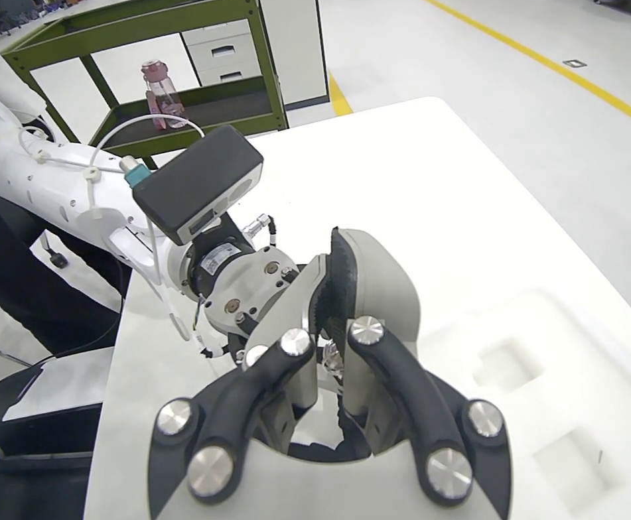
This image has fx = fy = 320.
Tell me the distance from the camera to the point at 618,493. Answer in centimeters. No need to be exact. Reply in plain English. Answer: Roughly 20 cm from the viewpoint.
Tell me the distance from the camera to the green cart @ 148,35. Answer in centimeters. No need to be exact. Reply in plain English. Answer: Roughly 82 cm from the viewpoint.
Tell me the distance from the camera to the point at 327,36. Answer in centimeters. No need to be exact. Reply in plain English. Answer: Roughly 280 cm from the viewpoint.
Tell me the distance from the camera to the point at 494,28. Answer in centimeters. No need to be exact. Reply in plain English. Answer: Roughly 235 cm from the viewpoint.
